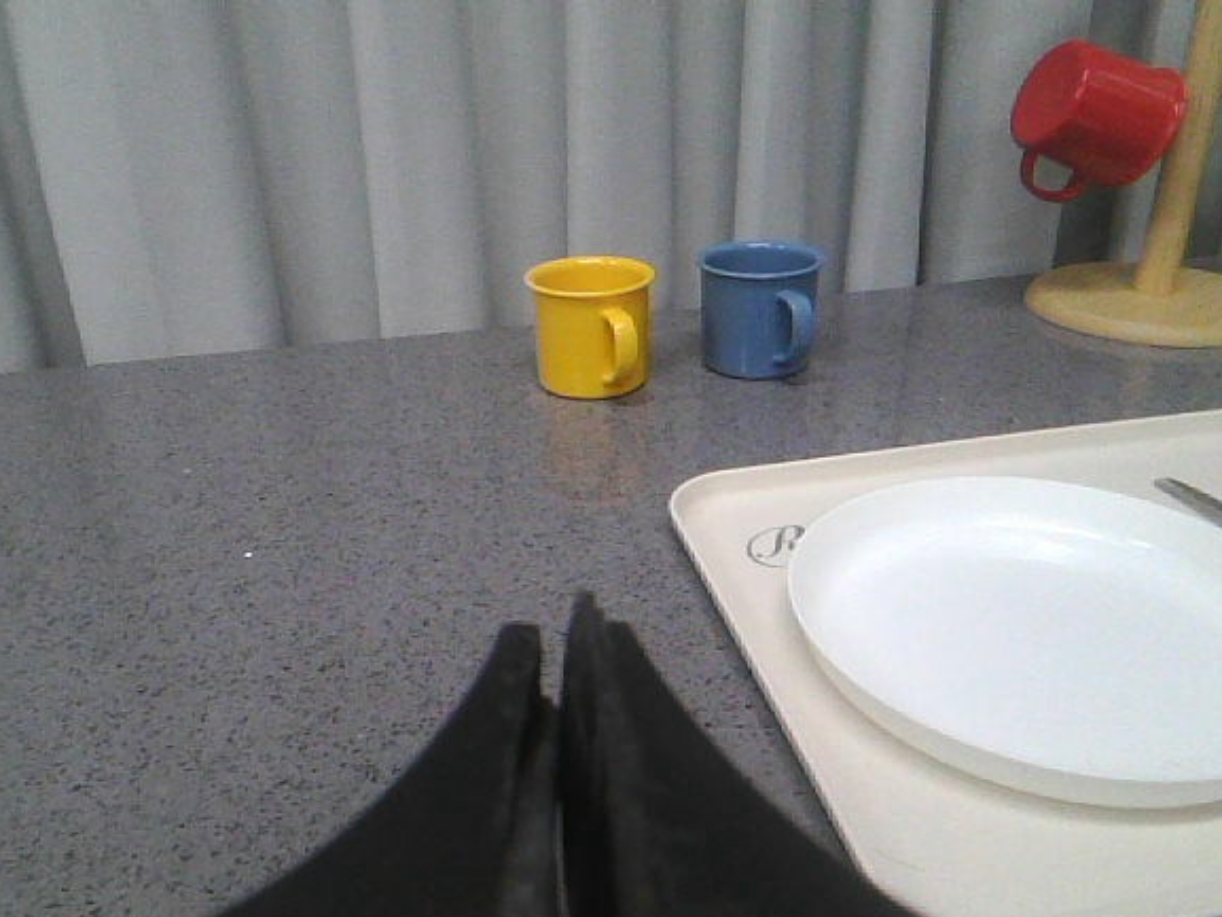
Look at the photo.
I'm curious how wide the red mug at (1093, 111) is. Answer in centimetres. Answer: 9 cm
